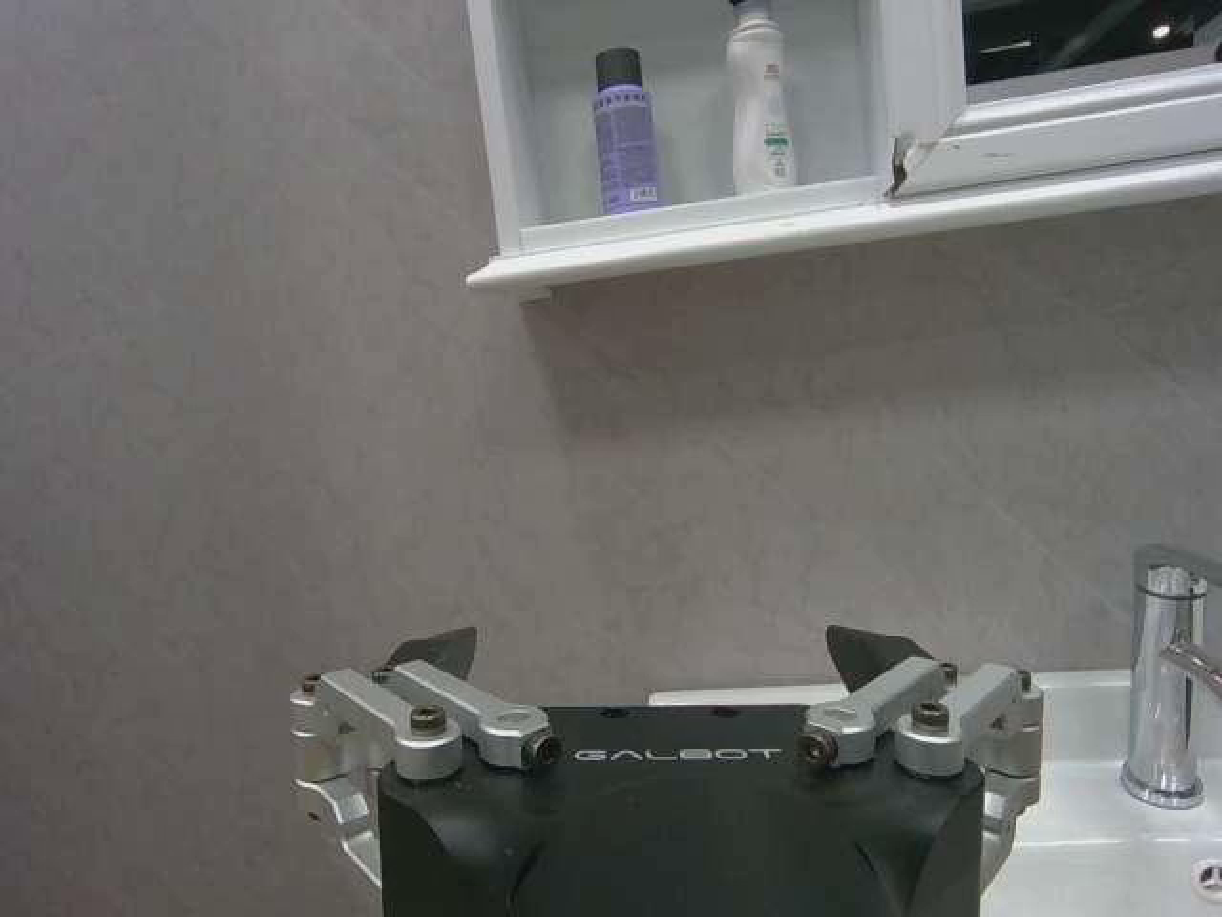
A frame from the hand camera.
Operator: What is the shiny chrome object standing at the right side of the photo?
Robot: It is a faucet.
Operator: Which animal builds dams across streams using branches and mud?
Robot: Beavers build dams out of branches and mud.
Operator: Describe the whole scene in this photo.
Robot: The photo looks past a robot's gripper toward a grey wall in what looks like a bathroom. A white cabinet with an open shelf hangs on the wall, with a couple of containers standing on it. Part of a white sink with its fixture is visible at the lower right.
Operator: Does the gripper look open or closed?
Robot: The gripper is open, with its two fingers spread wide apart.
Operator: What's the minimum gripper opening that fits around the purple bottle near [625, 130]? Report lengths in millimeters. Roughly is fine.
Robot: I'd put it at 43 mm.
